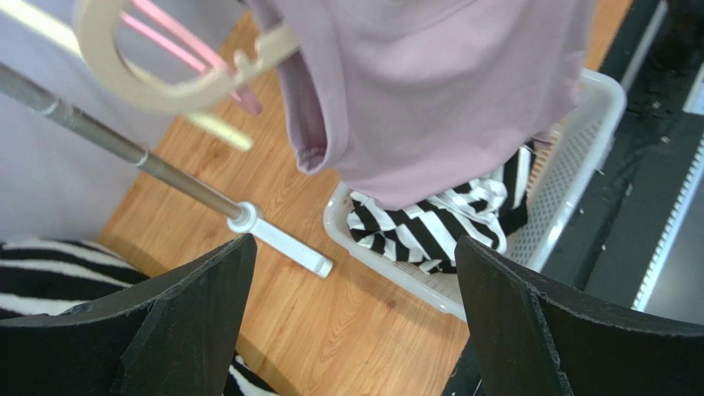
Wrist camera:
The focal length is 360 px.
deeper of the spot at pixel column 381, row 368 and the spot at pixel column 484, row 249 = The spot at pixel column 381, row 368
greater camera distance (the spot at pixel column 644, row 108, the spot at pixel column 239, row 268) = The spot at pixel column 644, row 108
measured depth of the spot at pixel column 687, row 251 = 17.6 in
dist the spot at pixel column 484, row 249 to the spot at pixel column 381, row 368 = 17.5 in
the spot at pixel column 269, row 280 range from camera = 23.4 in
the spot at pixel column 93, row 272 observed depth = 20.8 in
